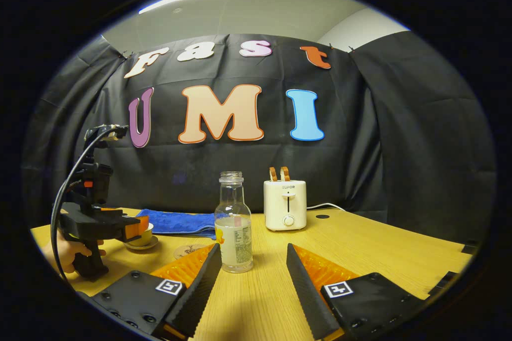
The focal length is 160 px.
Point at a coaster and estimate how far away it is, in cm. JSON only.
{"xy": [184, 250], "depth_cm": 31.1}
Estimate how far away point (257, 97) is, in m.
0.66
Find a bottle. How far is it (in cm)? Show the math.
Pixel: (233, 226)
Edges: (214, 223), (250, 221)
Apparent span = √((250 - 214)² + (223 - 221)²) = 36 px
Physical span ≈ 5.8 cm
Distance = focal length × physical span / apparent span = 160 × 5.8 / 36 = 25.8 cm
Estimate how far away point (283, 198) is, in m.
0.45
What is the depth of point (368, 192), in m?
0.70
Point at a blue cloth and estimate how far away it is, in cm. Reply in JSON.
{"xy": [171, 222], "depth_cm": 43.5}
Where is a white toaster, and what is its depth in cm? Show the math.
Pixel: (284, 192)
Edges: (264, 199), (306, 198)
Apparent span = √((306 - 264)² + (199 - 198)²) = 42 px
Physical span ≈ 12.6 cm
Distance = focal length × physical span / apparent span = 160 × 12.6 / 42 = 48.0 cm
